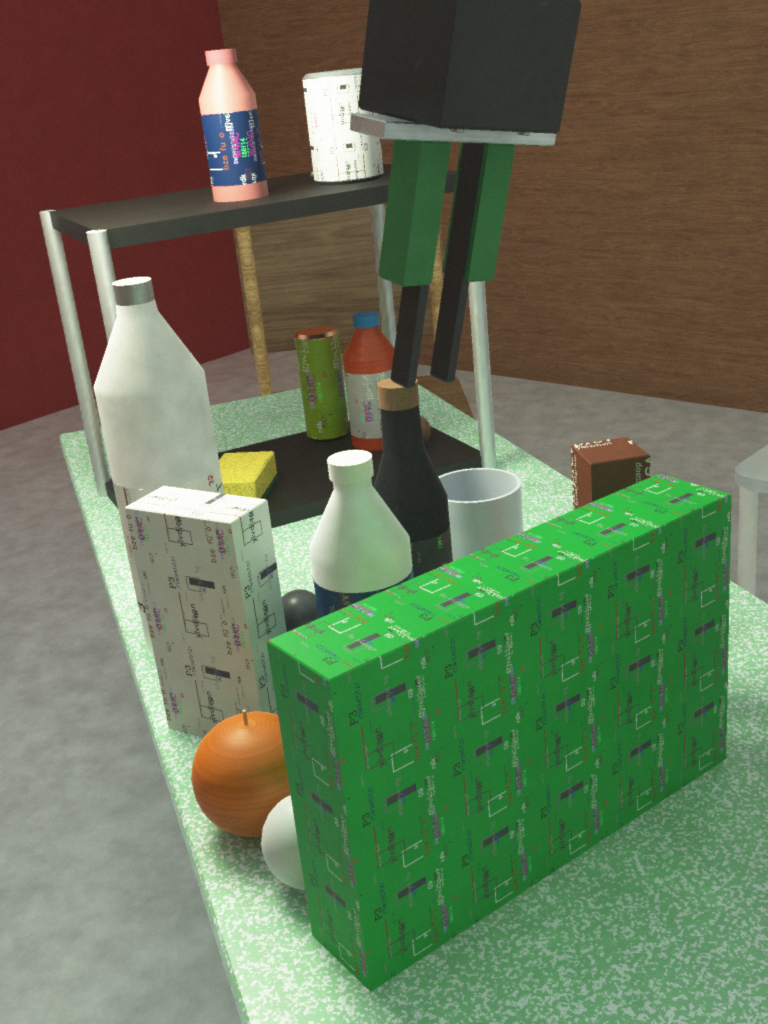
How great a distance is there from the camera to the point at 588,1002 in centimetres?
58.2

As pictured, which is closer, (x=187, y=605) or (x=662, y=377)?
(x=187, y=605)

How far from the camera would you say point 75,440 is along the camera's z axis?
1.56m

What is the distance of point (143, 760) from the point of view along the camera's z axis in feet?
6.60

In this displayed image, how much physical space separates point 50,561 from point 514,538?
7.907 feet

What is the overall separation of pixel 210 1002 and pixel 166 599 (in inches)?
34.99

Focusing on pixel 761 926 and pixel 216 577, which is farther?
pixel 216 577

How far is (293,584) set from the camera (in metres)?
1.07

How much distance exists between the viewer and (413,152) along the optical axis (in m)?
0.41

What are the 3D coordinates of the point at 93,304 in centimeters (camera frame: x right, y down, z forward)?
(-106.9, -76.4, 419.0)

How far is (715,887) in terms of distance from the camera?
2.130 feet

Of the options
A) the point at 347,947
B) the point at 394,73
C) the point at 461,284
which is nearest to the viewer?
the point at 394,73

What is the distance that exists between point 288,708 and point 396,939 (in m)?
0.14

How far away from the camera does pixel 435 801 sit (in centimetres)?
59.5

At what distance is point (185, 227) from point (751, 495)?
3.488 feet

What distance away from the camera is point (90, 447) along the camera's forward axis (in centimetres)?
132.3

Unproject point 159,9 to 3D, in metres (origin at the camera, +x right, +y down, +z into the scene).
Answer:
(-0.820, -1.836, 4.158)
